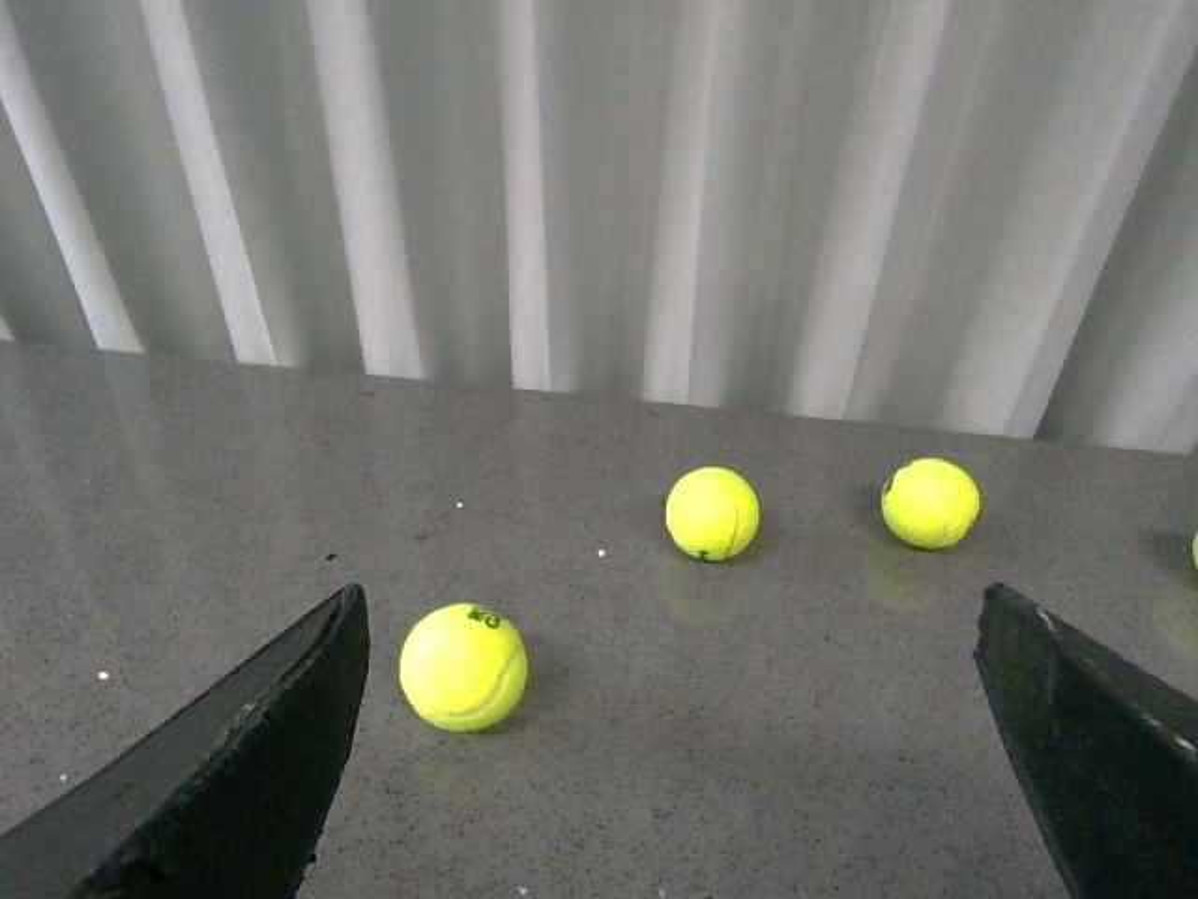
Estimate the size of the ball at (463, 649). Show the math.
Actual span ≈ 6.4 cm
Opposite edges: (463, 604), (463, 731)
Span in pixels = 731 - 604 = 127 px
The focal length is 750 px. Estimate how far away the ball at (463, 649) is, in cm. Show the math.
Distance from the camera = focal length × actual span / span in pixels = 750 × 6.4 / 127 = 37.8 cm
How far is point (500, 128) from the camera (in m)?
0.634
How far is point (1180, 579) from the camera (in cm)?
55.1
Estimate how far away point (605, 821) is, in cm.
36.1
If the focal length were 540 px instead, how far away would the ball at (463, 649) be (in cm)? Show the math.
Distance from the camera = focal length × actual span / span in pixels = 540 × 6.4 / 127 = 27.2 cm
